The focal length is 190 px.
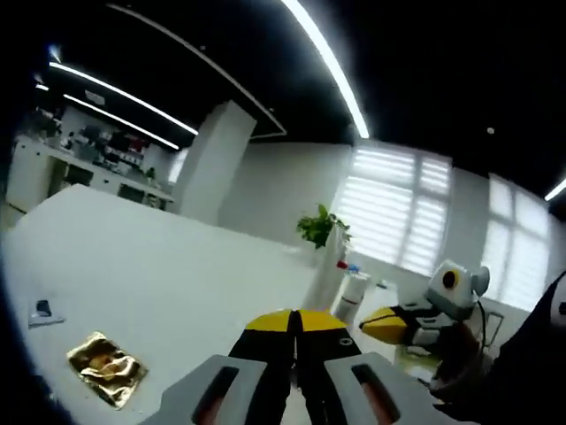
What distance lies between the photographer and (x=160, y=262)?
12.11 inches

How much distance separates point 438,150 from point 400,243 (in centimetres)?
160.9

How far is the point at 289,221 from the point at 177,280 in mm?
2746

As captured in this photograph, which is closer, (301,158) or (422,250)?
(422,250)

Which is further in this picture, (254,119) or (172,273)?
(254,119)

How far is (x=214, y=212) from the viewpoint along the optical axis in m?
2.861

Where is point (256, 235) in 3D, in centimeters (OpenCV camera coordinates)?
(-61.7, 19.8, 327.8)

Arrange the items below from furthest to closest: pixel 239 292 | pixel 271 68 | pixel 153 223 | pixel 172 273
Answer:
pixel 271 68 → pixel 153 223 → pixel 239 292 → pixel 172 273

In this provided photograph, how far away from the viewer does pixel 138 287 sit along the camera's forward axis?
0.626 ft

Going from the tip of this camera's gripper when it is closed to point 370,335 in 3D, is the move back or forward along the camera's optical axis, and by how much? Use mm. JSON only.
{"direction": "forward", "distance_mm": 30}

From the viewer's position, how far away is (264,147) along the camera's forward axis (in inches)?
147.55

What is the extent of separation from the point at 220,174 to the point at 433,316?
305.7 cm

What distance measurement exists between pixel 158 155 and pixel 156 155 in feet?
0.201

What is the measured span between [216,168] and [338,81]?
2142 millimetres

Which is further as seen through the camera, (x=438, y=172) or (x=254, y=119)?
(x=254, y=119)

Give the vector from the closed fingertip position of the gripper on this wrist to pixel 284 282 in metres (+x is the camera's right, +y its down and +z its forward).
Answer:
(-0.020, 0.125, 0.416)

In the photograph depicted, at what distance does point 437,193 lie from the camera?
199.5 centimetres

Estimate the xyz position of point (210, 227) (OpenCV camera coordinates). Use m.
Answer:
(-0.477, 0.024, 1.035)

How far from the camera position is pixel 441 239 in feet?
6.096

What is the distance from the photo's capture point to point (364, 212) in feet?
8.161

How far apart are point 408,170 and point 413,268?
139.0 cm

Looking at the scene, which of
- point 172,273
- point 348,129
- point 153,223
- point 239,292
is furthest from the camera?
point 348,129

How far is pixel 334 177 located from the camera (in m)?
2.816

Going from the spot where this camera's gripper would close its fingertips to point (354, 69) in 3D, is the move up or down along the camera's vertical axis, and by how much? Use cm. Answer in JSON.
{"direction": "up", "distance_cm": 187.4}

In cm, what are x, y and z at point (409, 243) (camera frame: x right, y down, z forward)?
(152.8, 24.9, 209.2)

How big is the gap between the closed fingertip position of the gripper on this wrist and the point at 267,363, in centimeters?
6.9

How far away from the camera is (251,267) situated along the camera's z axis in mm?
574
